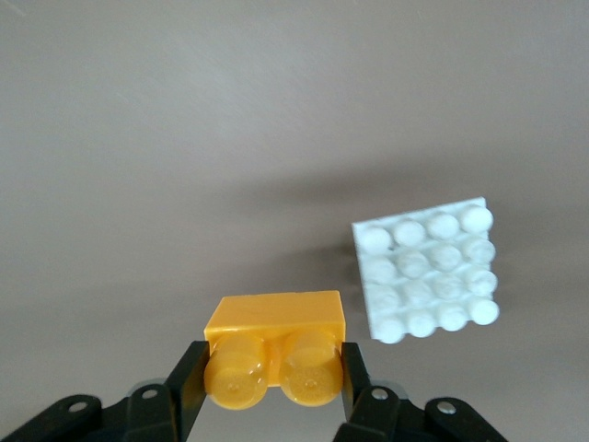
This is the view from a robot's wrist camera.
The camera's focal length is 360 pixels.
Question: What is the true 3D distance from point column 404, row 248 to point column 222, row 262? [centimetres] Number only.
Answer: 17.7

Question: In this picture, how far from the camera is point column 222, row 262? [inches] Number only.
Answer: 13.9

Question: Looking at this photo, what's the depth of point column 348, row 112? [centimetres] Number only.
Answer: 31.8

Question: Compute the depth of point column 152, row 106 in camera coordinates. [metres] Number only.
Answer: 0.314

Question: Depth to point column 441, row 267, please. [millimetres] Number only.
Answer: 333

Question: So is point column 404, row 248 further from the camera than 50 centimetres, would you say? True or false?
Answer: False

